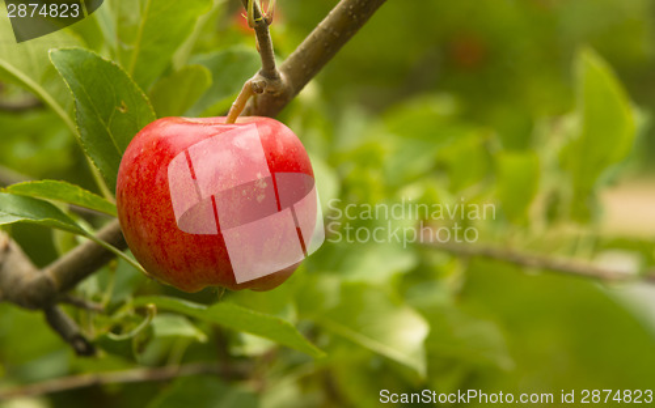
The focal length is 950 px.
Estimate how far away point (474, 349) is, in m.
0.557
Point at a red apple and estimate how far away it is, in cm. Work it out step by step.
Pixel: (216, 202)
Opposite edges: (117, 188), (316, 217)
Size in pixels = √((316 - 117)² + (217 - 188)²) = 201 px
Real size ≈ 7.0 cm
Distance = focal length · real size / size in pixels = 950 · 7.0 / 201 = 33.1 cm
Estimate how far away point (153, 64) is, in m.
0.415
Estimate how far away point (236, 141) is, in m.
0.332
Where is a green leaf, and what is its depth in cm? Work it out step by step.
Pixel: (239, 321)
Opposite edges: (136, 298), (322, 352)
Size in pixels = √((322 - 136)² + (352 - 298)²) = 194 px
Real size ≈ 7.9 cm
Distance = focal length · real size / size in pixels = 950 · 7.9 / 194 = 38.7 cm
